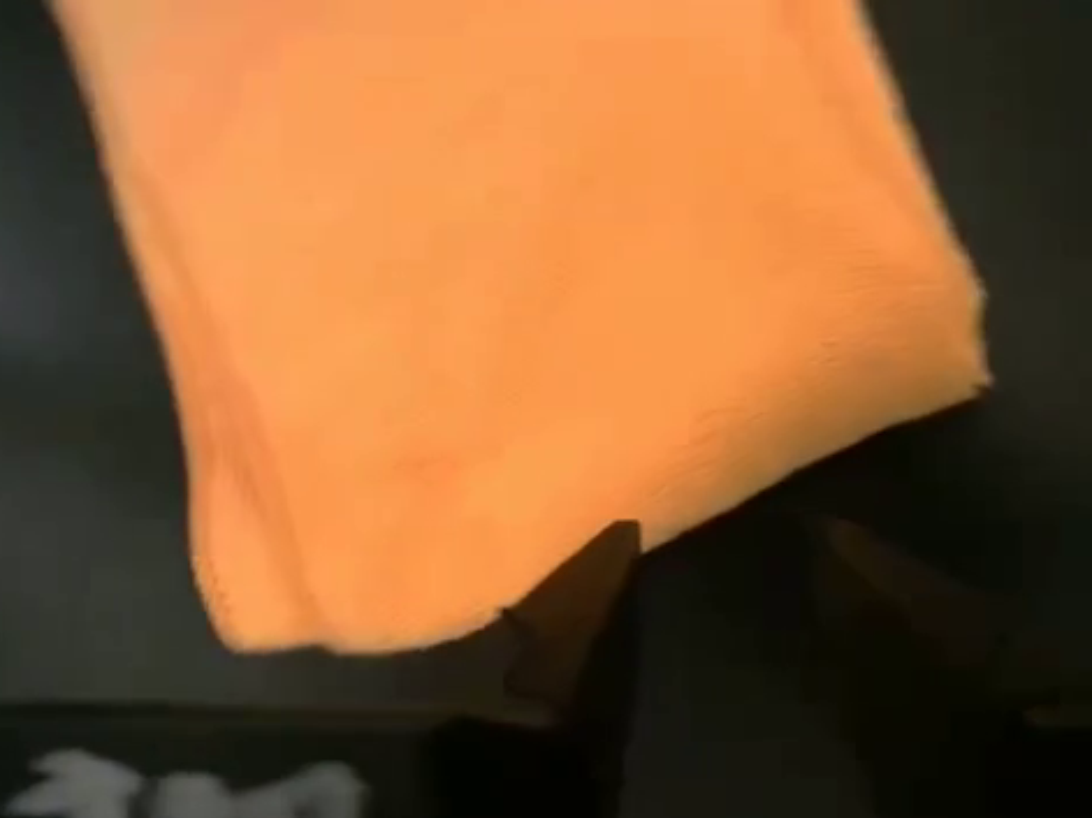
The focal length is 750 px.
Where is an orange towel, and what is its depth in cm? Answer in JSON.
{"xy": [555, 274], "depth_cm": 15.2}
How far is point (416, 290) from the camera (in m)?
0.160
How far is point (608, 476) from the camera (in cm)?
14.5
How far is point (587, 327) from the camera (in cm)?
15.0
